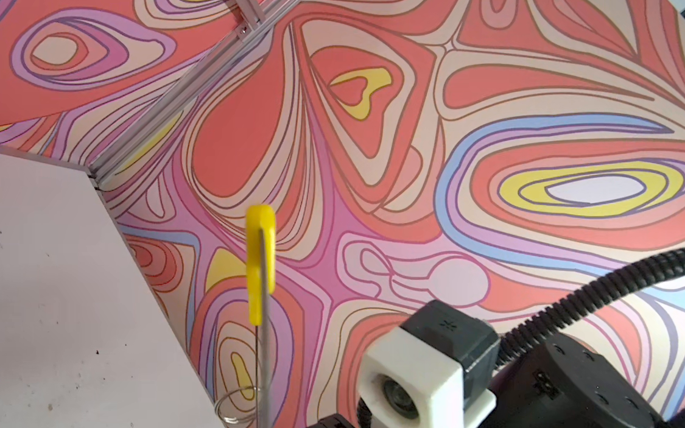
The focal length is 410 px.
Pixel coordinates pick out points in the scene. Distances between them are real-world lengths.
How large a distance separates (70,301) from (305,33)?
61.4 cm

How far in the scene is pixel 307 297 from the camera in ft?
2.548

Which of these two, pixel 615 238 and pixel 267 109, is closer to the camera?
pixel 615 238

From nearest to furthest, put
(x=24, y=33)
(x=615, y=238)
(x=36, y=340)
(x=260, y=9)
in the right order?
(x=36, y=340) → (x=24, y=33) → (x=615, y=238) → (x=260, y=9)

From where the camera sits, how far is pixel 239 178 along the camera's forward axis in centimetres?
80.7

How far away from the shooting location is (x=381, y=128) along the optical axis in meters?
0.780

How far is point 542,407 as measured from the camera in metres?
0.219

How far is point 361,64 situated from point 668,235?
1.742 ft

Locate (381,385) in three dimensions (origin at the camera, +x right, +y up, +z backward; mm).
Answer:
(14, -64, -164)

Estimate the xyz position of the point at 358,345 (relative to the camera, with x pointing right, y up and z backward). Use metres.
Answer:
(0.025, -0.228, -0.760)

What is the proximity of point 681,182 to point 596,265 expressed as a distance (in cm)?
15.3

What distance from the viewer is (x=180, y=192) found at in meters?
0.822

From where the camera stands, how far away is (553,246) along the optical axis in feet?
2.414

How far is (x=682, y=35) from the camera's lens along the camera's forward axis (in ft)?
2.398

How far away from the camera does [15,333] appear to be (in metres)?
0.422

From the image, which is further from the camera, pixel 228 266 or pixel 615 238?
pixel 228 266

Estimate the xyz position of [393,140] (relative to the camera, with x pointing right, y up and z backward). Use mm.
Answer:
(82, 118, -776)

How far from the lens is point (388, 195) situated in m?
0.771

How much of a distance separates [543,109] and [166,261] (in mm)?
729

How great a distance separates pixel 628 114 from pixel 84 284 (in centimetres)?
87.3

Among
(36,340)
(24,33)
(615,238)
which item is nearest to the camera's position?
(36,340)

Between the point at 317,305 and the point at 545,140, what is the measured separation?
0.451 meters

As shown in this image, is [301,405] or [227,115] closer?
[301,405]
